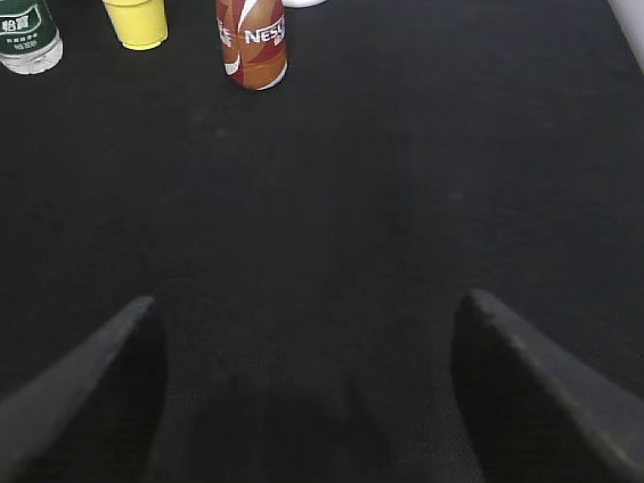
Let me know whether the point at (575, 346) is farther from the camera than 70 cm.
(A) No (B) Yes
(A) No
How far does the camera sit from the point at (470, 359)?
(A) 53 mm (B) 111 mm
(B) 111 mm
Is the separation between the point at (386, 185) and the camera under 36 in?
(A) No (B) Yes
(B) Yes
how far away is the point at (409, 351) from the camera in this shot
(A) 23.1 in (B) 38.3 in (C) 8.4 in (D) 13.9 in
(D) 13.9 in
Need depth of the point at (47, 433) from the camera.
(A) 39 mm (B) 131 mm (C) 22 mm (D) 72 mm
(D) 72 mm
